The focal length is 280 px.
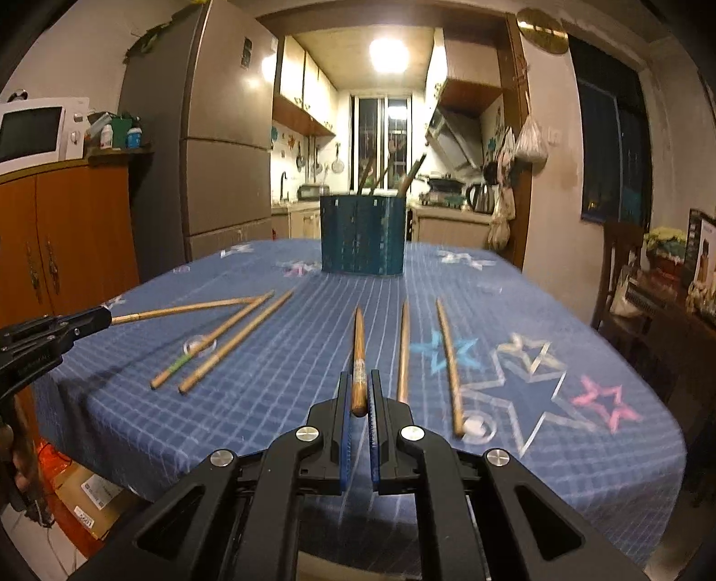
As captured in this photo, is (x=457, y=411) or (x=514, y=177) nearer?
(x=457, y=411)

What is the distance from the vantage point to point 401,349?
0.24 meters

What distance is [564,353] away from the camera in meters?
0.23

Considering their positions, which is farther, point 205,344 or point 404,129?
point 404,129

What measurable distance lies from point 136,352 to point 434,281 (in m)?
0.44

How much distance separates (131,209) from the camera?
33.89 inches

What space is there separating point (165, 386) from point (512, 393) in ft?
0.92

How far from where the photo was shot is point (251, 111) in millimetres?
994

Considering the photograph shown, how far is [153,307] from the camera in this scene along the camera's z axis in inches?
13.41

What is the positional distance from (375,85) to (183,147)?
3.07m

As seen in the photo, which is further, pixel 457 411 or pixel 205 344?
pixel 205 344

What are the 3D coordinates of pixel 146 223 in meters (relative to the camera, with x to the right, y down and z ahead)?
(-0.839, -0.280, 0.855)

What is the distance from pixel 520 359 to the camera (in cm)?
22.7

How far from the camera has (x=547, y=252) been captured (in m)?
1.25

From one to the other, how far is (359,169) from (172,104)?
2.97 metres

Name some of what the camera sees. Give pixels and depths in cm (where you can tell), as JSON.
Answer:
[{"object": "cardboard box", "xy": [86, 500]}, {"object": "teal utensil holder", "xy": [363, 237], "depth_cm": 45.3}, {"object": "orange cabinet", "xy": [77, 242]}, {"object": "chopstick", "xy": [359, 346]}]

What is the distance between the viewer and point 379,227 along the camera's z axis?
0.44 m

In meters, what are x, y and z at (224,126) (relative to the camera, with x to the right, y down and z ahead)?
(-0.512, -0.641, 0.857)
